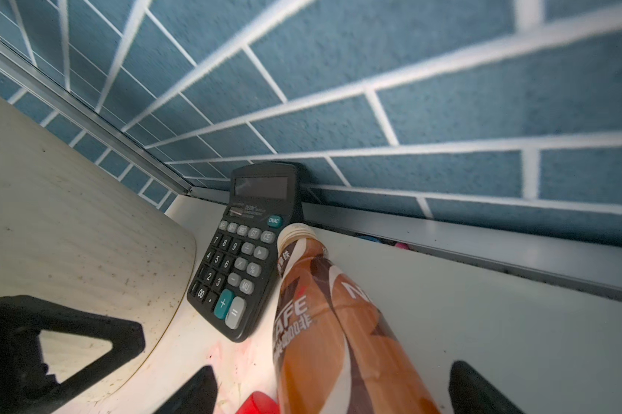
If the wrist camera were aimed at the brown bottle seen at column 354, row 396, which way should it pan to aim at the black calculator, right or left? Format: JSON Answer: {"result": "left"}
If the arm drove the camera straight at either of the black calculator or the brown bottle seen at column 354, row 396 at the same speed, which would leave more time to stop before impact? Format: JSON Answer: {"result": "the black calculator"}
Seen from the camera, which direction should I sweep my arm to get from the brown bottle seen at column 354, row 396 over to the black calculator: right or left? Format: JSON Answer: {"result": "left"}
